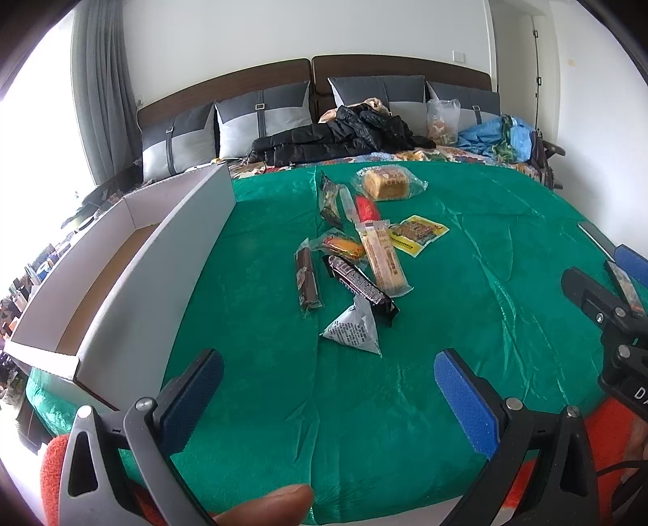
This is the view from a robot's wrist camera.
Q: Distance between the black jacket at (x=336, y=140) and the grey triangular pack at (x=357, y=330) please
Give it in cm.
A: 105.8
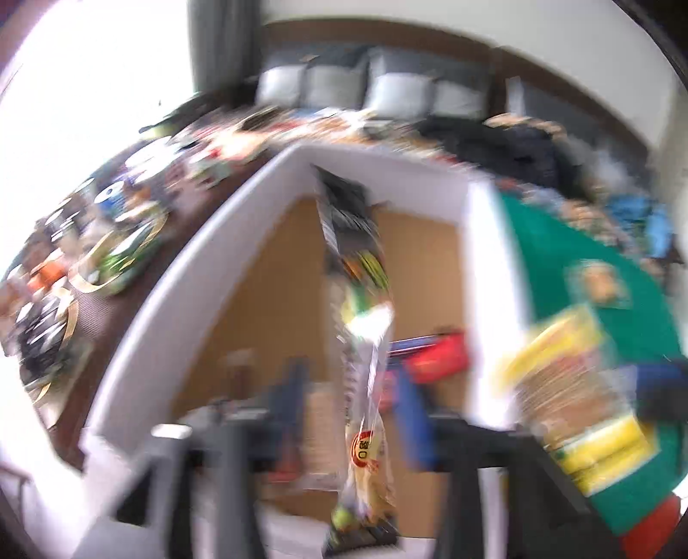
Q: Distance between the white cardboard box at (x=172, y=275) and point (x=261, y=122) please
Give it in cm.
A: 105.2
